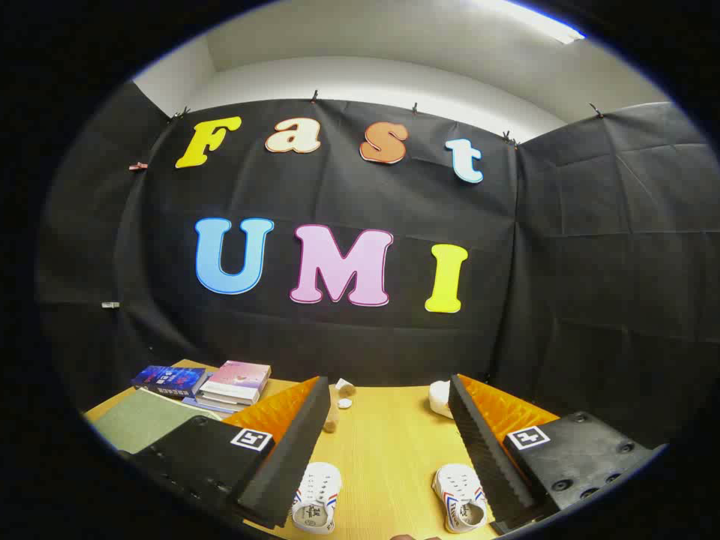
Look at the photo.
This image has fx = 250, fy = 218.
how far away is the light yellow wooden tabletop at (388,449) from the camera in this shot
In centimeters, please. 41.5
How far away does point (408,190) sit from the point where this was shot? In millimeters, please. 939
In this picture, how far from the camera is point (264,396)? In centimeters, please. 66.1
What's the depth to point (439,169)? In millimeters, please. 960
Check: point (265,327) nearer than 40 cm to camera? No
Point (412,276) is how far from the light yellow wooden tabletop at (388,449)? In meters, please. 0.687
